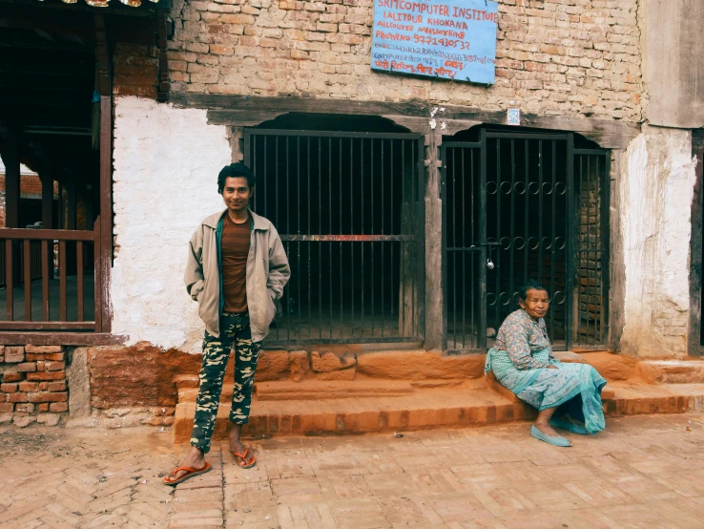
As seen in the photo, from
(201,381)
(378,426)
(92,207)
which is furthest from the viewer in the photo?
(92,207)

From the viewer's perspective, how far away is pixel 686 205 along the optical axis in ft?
18.9

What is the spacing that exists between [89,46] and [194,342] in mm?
2710

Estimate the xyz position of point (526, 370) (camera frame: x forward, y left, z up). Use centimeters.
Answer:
(454, -145, -88)

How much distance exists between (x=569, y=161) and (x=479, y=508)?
3.70 meters

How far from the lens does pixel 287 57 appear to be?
196 inches

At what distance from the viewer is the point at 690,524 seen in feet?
10.3

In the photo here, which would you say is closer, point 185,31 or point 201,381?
point 201,381

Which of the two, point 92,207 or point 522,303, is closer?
point 522,303

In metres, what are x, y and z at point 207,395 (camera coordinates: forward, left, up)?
(3.69, 0.98, -0.89)

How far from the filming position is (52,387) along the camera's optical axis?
4668mm

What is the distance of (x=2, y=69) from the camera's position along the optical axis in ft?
18.6

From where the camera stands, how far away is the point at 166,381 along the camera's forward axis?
4.82 metres

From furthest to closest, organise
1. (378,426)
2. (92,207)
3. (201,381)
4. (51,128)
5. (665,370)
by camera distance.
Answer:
(92,207) > (51,128) > (665,370) > (378,426) > (201,381)

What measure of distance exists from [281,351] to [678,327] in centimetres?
416

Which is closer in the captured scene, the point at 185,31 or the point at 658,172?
the point at 185,31

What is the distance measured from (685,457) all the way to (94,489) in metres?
4.23

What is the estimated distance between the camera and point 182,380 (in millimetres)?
4812

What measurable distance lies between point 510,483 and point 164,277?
3.25 metres

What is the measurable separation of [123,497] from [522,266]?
6319 mm

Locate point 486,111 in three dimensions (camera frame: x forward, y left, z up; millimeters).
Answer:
(5367, -1319, 1506)

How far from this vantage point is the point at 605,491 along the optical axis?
354 cm

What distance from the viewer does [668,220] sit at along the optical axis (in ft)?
18.8
